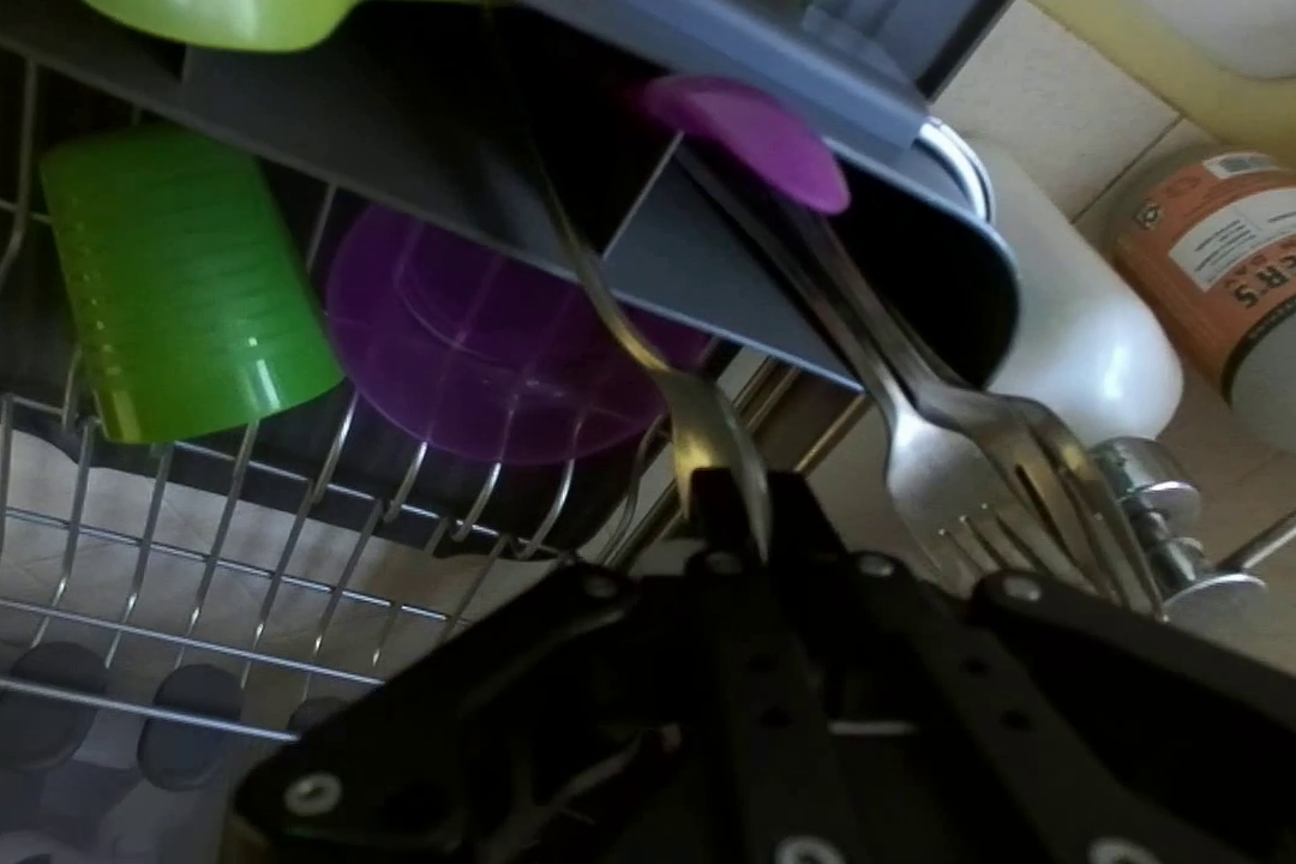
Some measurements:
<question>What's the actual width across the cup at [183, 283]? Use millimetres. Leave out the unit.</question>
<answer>66</answer>
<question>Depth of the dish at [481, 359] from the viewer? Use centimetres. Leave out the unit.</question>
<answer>34.5</answer>
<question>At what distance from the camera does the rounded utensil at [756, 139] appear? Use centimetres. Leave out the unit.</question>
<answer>14.4</answer>
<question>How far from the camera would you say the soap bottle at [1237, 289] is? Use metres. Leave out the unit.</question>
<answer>0.300</answer>
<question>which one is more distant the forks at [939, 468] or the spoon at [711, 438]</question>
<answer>forks</answer>
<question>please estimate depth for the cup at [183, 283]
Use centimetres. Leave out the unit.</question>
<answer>25.0</answer>
